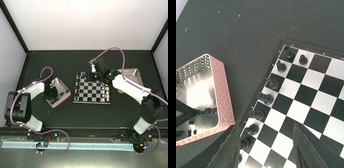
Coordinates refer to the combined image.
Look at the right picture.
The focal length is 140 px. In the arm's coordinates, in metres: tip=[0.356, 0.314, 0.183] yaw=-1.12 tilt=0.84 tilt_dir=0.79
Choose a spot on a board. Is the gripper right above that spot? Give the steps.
Board: pixel (321, 104)
Where the gripper would land: (298, 130)
Gap right in the picture ≈ 0.041 m
Gap up in the picture ≈ 0.041 m
Picture right, in the arm's axes = (cos(yaw), sin(yaw)) = (cos(-1.12), sin(-1.12)) = (0.436, -0.900)
Picture up, in the arm's axes = (-sin(yaw), cos(yaw)) = (0.900, 0.436)
Move = gap right · picture right + gap up · picture up = 0.041 · (0.436, -0.900) + 0.041 · (0.900, 0.436) = (0.055, -0.019) m
Target = tip + move = (0.356, 0.314) + (0.055, -0.019) = (0.411, 0.295) m
Distance to move = √(0.055² + (-0.019)²) = 0.058 m
Lined up (within 0.02 m)? 0.058 ≥ 0.02, so no
